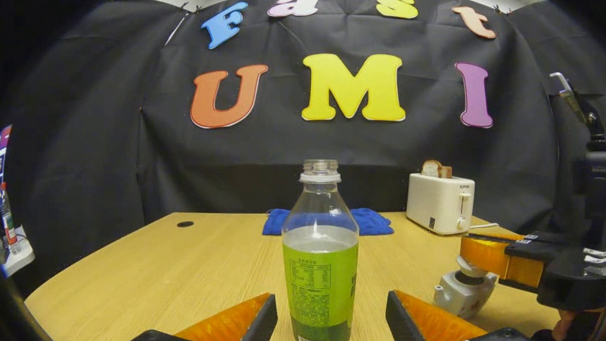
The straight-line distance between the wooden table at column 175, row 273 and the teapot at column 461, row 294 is 42.1 cm.
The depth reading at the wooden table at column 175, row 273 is 30.6 cm.
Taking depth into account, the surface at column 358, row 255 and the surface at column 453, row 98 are 73.8 cm apart.
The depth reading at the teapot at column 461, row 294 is 15.5 cm.
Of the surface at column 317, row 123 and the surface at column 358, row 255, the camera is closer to the surface at column 358, row 255.
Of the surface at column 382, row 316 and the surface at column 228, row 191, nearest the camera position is the surface at column 382, row 316.
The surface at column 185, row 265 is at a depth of 33.9 cm.
